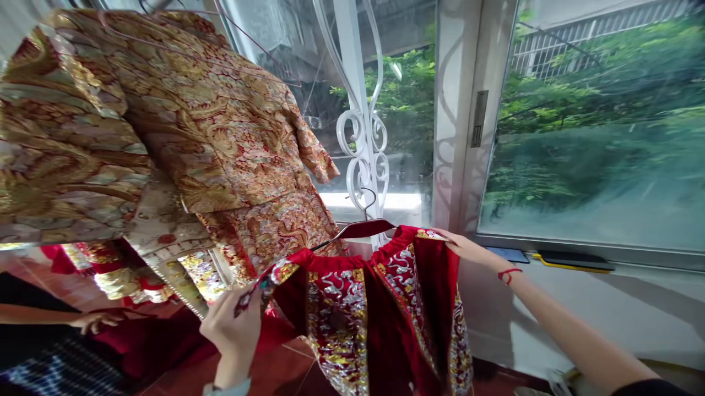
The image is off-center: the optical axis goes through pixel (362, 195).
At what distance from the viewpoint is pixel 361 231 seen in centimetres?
35.1

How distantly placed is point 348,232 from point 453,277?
332mm

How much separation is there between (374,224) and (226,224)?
36.0cm

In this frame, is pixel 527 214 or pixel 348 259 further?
pixel 527 214

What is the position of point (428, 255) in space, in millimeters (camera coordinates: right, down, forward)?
(174, 209, 466)

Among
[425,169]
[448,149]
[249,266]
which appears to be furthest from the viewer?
[425,169]

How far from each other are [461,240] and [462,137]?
392 millimetres

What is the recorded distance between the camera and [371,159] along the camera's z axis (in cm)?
36.0

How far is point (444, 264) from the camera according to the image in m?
0.47

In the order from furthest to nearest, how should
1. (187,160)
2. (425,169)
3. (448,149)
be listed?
1. (425,169)
2. (448,149)
3. (187,160)

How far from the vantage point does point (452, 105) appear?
491mm

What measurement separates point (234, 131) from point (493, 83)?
0.65 m

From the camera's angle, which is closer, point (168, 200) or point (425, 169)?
point (168, 200)

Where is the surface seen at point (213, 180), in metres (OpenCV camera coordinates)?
(-0.312, -0.045, 0.371)

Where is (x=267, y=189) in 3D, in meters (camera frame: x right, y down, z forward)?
(-0.251, -0.022, 0.466)

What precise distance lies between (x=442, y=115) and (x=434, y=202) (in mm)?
382

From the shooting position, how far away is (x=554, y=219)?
1.895 feet

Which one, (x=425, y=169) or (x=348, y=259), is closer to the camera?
(x=348, y=259)

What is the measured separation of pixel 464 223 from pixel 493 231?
0.364 feet

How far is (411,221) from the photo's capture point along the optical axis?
754 mm

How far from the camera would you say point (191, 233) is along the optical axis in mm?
416

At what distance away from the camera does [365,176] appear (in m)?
0.36

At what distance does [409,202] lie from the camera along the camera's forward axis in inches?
49.91
